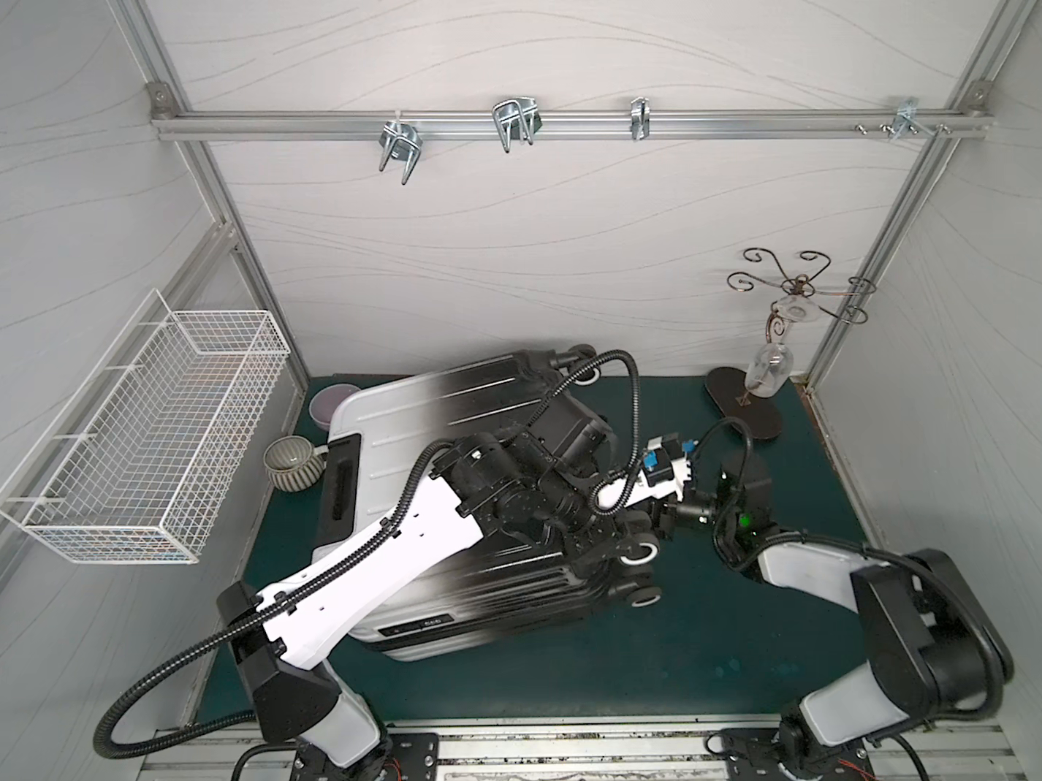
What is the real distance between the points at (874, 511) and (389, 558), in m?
1.038
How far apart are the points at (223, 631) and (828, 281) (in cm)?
104.0
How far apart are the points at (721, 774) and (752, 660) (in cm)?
17.1
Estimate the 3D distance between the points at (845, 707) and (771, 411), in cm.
70.0
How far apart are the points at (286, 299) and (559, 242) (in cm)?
56.4
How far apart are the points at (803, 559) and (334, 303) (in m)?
0.973
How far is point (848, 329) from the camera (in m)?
1.132
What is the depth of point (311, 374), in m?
1.246
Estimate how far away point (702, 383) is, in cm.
122.1
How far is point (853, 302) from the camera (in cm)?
109.0
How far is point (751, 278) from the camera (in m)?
0.956
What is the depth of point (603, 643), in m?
0.863
